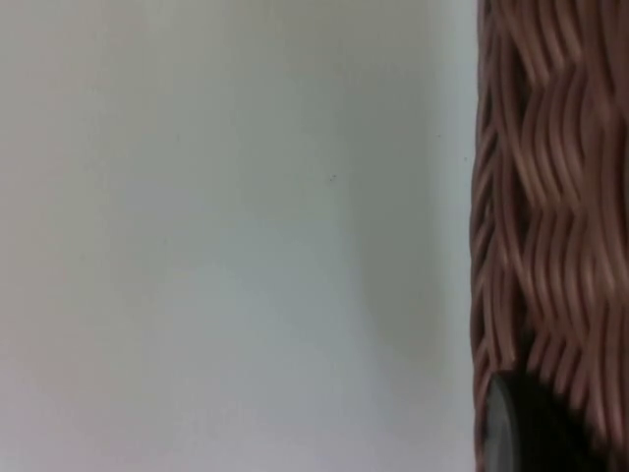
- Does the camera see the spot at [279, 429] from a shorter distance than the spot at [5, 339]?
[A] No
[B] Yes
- A
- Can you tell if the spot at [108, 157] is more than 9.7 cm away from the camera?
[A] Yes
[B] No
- A
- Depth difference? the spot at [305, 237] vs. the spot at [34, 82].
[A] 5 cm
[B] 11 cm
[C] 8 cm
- A
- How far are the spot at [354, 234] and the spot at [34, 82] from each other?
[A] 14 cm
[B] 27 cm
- A
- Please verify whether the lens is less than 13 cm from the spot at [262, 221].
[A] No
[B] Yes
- A
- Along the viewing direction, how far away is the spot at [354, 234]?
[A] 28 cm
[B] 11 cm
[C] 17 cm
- A
